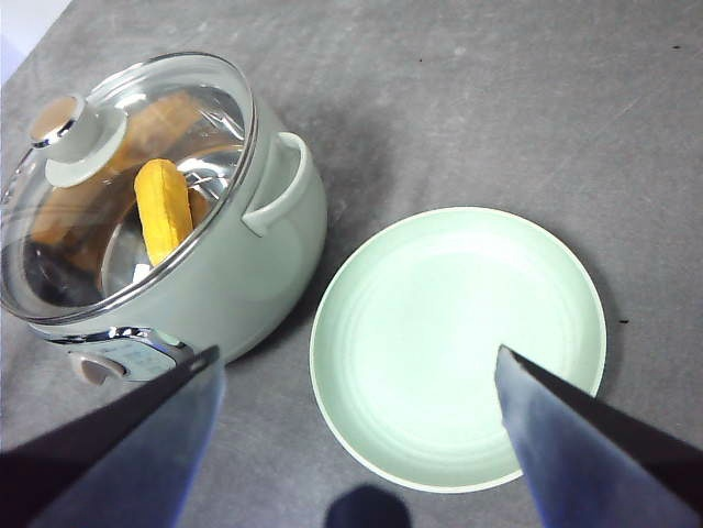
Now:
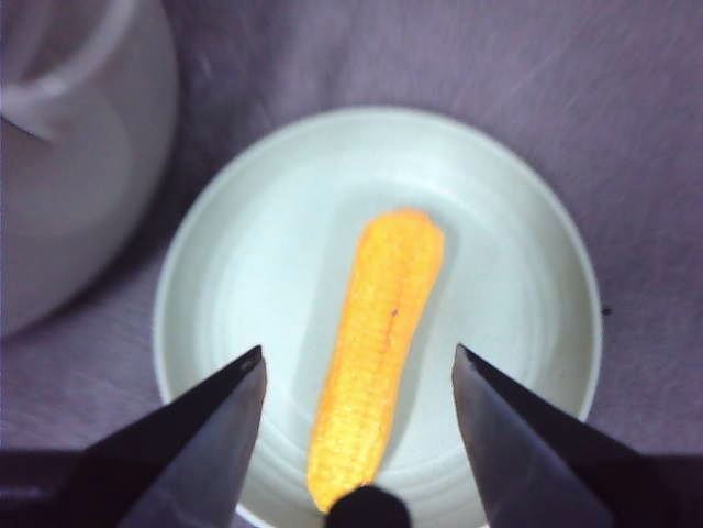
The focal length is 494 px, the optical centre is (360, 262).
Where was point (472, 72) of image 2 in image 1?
[510, 181]
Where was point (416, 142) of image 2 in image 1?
[470, 225]
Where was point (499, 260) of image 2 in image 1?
[536, 294]
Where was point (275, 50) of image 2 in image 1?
[383, 188]
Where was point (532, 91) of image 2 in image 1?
[553, 187]
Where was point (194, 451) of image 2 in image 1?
on the gripper
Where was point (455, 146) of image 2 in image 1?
[495, 223]
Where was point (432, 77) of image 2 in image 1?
[483, 189]
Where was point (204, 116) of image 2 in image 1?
[341, 231]
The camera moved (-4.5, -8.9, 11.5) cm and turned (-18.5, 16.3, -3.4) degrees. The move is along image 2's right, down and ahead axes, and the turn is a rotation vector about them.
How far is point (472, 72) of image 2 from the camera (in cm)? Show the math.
In image 1: (510, 181)
Lens distortion: small
With the camera's turn undone = (510, 181) rotated by (18.5, -16.3, 3.4) degrees = (382, 15)
Shift in x = 382 - 472 = -90 px
Pixels from centre = 382 - 360 = 22 px
Depth = (focal length * move right - pixels from centre * move ahead) / shift = (494 * (-4.5) - 22 * 11.5) / (-90) = (-2223 - 253) / (-90) = -2476 / (-90) = 27.5 cm
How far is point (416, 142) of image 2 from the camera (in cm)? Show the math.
In image 1: (470, 225)
Lens distortion: small
With the camera's turn undone = (470, 225) rotated by (18.5, -16.3, 3.4) degrees = (337, 59)
Shift in y = 59 - 142 = -83 px
Pixels from centre = 59 - 262 = -203 px
Depth = (focal length * move down - pixels from centre * move ahead) / shift = (494 * (-8.9) - (-203) * 11.5) / (-83) = (-4396.6 - (-2334.5)) / (-83) = -2062.1 / (-83) = 24.8 cm
